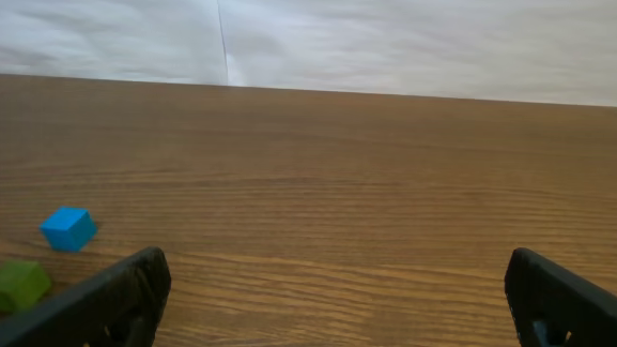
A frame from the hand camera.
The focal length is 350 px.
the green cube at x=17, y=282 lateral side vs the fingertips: Left.
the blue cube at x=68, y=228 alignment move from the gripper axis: 23.7cm left, 12.4cm down.
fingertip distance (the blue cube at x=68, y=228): 31.2cm.
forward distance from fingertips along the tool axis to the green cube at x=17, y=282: 10.1cm.
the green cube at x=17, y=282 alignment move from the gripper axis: 23.2cm left, 12.4cm down.
